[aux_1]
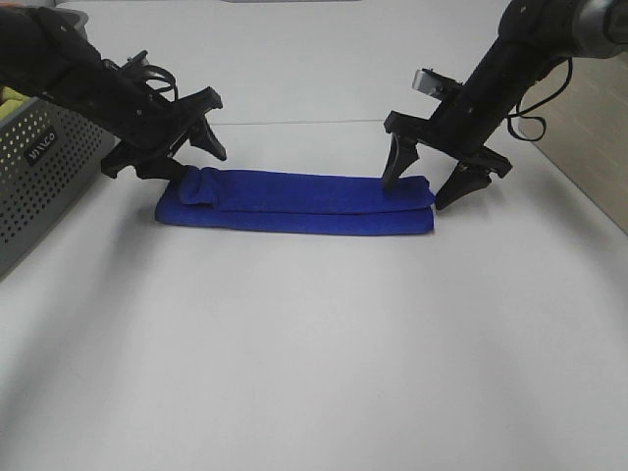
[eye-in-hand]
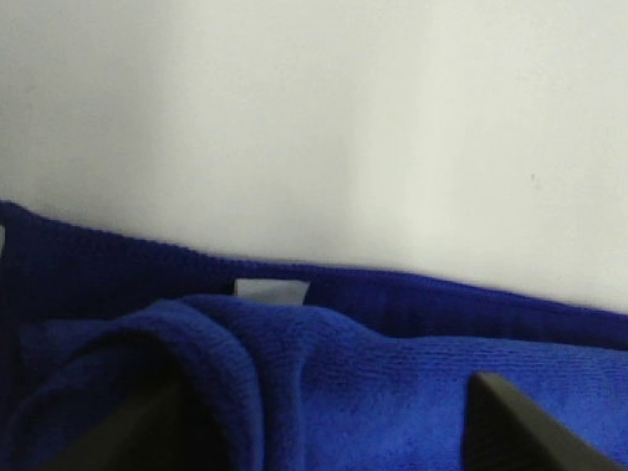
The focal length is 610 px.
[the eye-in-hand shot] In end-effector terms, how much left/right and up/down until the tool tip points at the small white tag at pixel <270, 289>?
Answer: Left 0.6 inches / up 0.1 inches
